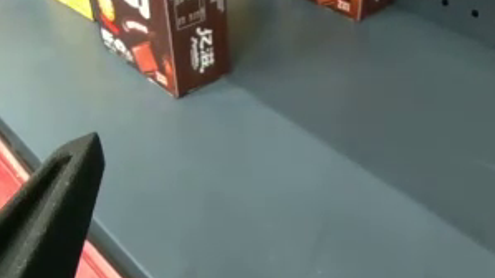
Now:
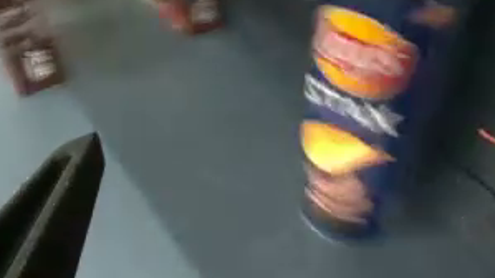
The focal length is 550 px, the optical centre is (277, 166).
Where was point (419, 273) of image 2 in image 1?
out of view
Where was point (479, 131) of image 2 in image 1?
out of view
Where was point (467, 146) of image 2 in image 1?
out of view
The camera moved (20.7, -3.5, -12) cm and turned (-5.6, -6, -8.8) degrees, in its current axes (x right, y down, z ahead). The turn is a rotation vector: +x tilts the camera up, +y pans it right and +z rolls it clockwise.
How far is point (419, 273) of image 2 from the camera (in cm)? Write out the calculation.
In image 1: out of view, so can't triangulate
Estimated depth ≈ 37.3 cm
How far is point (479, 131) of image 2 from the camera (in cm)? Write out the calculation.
In image 1: out of view, so can't triangulate
Estimated depth ≈ 30.6 cm
